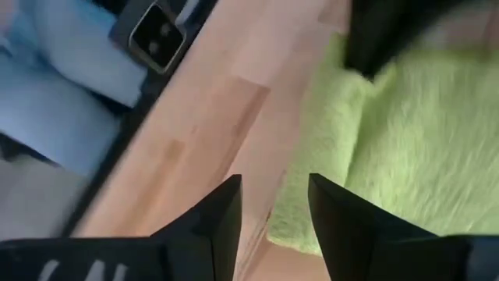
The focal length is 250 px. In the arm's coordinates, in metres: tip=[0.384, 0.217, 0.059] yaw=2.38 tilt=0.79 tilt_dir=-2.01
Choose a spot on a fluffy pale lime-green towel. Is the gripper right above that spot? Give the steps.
Fluffy pale lime-green towel: pixel (399, 140)
Spot straight below the gripper: (296, 203)
Offset right in the image ≈ 0.067 m
Offset up in the image ≈ 0.036 m
Image right, in the arm's axes = (cos(yaw), sin(yaw)) = (cos(2.38), sin(2.38)) = (-0.724, 0.690)
Image up, in the arm's axes = (-sin(yaw), cos(yaw)) = (-0.690, -0.724)
Move = offset right × image right + offset up × image up = 0.067 × (-0.724, 0.690) + 0.036 × (-0.690, -0.724) = (-0.073, 0.020) m
Goal = tip + move = (0.384, 0.217) + (-0.073, 0.020) = (0.311, 0.237) m
Length of the move = √((-0.073)² + 0.020²) = 0.076 m
Lined up (within 0.02 m)? 0.076 ≥ 0.02, so no
